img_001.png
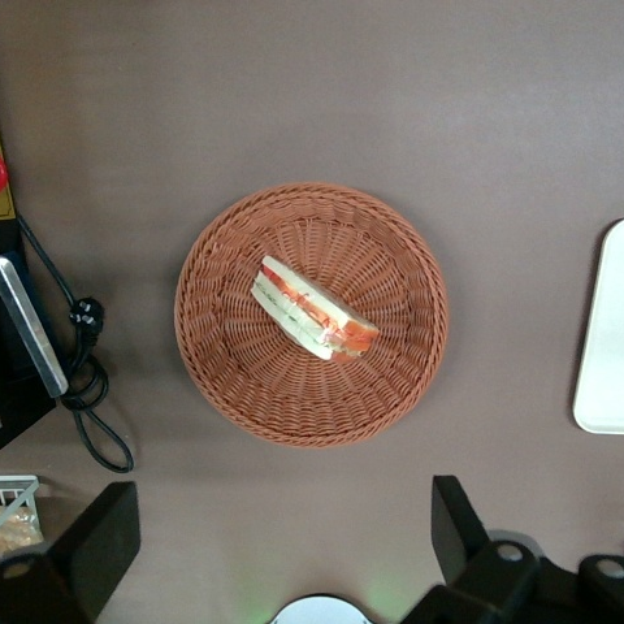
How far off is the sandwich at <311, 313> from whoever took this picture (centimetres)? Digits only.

48.7

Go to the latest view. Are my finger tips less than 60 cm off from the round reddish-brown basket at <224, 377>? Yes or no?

Yes

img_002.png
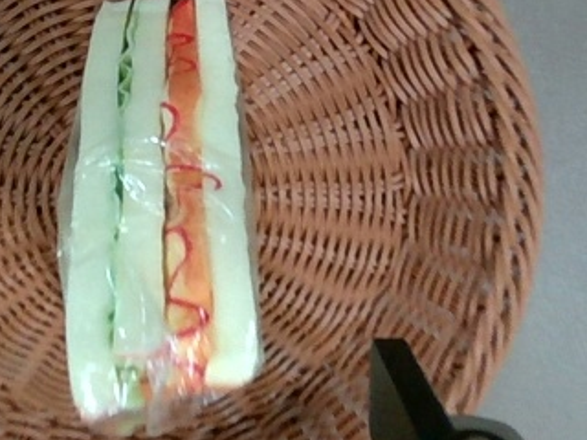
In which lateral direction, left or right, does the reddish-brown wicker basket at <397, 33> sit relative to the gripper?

right

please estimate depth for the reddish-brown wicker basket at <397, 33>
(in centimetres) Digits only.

26.4

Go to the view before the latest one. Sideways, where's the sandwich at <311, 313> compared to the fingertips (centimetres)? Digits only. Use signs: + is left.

+2.4

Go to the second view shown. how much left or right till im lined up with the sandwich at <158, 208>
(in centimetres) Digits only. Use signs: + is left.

+1.5

